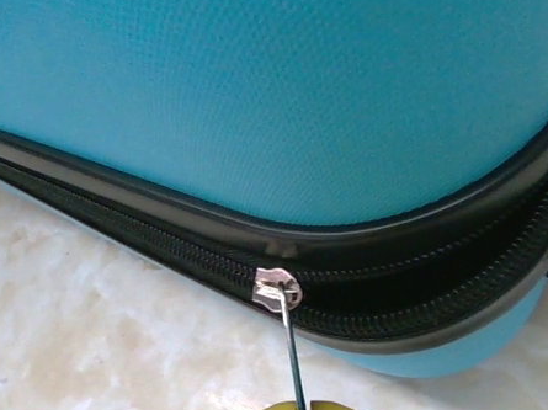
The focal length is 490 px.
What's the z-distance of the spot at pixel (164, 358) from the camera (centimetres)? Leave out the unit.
24.3

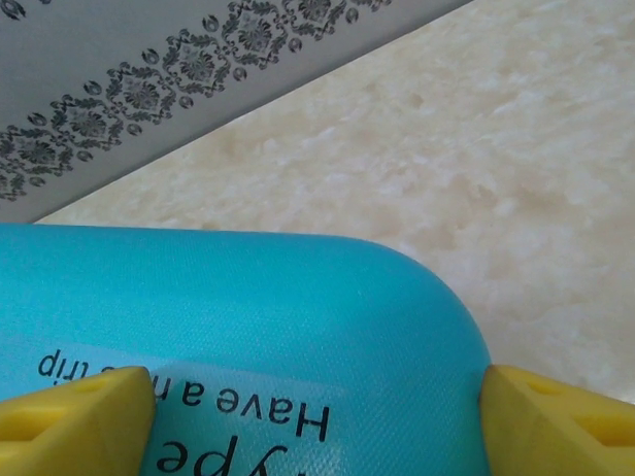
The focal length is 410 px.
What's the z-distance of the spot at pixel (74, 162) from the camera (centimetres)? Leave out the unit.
40.9

